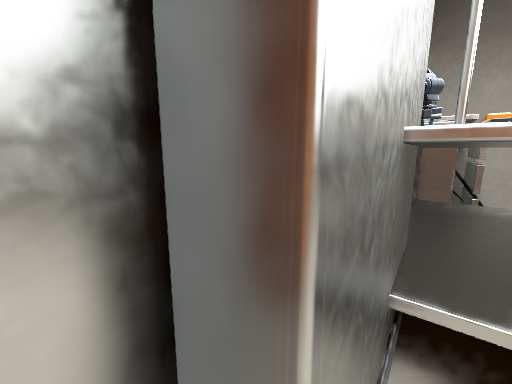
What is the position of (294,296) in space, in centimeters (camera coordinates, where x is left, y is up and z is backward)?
(-3.8, -10.2, -23.3)

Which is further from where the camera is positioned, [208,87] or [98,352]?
[98,352]

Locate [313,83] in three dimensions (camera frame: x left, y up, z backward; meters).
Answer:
(-0.047, 0.089, -0.195)

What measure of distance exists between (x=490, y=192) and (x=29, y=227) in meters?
4.223

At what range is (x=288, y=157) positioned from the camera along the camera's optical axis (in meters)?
0.215

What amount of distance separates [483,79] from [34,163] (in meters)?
4.226

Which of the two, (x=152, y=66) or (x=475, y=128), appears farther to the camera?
(x=475, y=128)

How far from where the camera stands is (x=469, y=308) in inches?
29.19

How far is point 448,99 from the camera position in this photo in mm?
3119

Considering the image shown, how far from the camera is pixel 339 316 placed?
0.312 meters

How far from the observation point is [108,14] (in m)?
0.343

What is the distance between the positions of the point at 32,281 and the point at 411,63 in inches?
35.10

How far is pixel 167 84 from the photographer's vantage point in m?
0.306

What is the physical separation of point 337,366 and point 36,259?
0.428 metres

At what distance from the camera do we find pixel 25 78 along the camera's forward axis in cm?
28.2

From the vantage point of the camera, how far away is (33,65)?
0.287m

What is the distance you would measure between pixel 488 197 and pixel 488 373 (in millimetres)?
3089

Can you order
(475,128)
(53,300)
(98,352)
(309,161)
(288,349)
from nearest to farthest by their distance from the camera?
(309,161)
(288,349)
(53,300)
(98,352)
(475,128)

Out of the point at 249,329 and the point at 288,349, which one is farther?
the point at 249,329

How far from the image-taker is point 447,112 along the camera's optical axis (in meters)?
3.143

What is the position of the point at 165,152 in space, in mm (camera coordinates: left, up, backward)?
(125, 55, -330)

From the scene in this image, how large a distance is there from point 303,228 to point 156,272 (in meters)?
0.348

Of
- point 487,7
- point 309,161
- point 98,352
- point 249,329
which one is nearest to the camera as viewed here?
point 309,161
